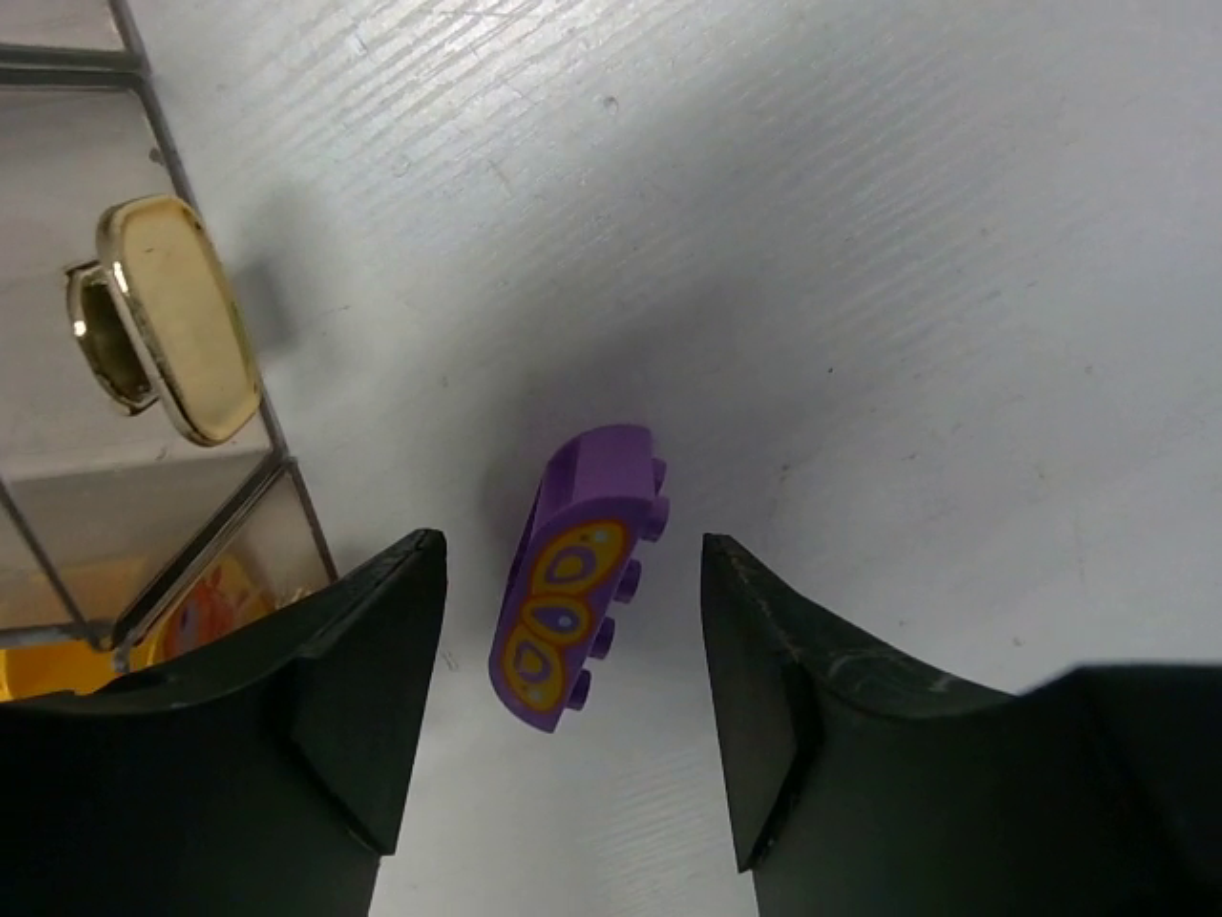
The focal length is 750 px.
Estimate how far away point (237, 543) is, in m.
0.150
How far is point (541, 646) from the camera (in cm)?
15.3
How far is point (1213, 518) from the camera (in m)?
0.168
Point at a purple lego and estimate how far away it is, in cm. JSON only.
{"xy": [600, 505], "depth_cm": 13.7}
